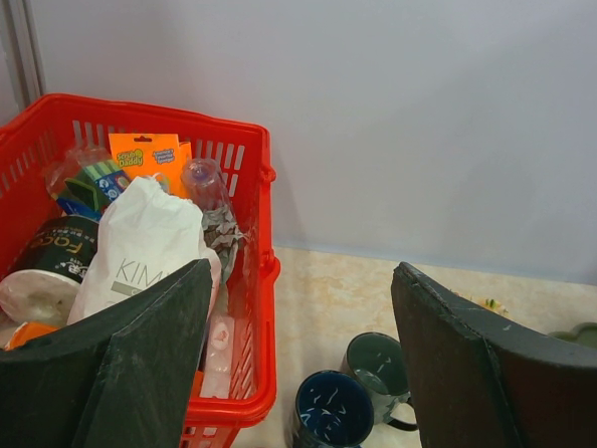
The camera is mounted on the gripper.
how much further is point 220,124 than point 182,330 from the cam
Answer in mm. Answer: roughly 462 mm
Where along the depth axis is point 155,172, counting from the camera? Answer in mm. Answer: roughly 539 mm
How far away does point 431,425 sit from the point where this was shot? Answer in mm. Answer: roughly 103 mm
